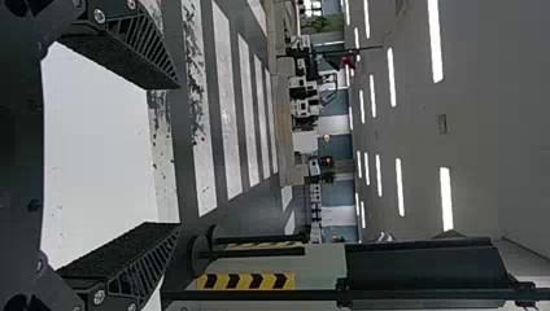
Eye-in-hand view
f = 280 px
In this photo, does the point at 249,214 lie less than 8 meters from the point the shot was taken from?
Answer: yep
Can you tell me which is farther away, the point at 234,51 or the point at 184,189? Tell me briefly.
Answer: Farther: the point at 234,51
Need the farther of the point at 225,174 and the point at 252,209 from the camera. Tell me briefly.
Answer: The point at 252,209 is deeper.
